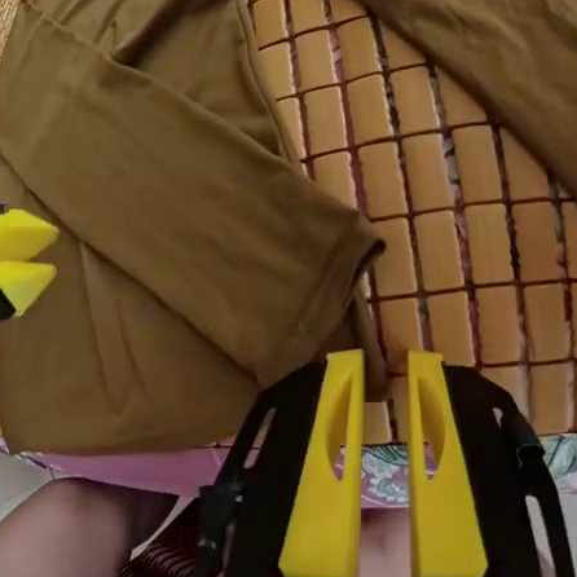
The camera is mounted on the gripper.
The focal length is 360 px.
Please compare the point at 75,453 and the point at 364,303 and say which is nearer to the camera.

the point at 364,303

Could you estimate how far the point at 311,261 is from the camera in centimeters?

about 17.0 cm

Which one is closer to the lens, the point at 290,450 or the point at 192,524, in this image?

the point at 290,450

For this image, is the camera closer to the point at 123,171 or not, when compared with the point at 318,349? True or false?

false

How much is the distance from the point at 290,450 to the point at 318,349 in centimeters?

about 9.1 cm

